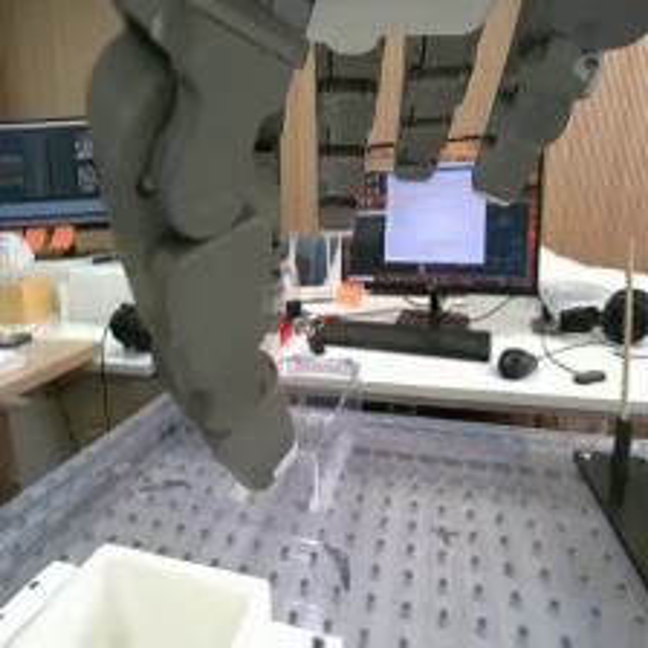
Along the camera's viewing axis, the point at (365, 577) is 0.288m out.
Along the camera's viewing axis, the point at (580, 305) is 1.054m out.
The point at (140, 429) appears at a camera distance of 0.489m.
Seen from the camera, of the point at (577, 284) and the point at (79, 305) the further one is the point at (79, 305).
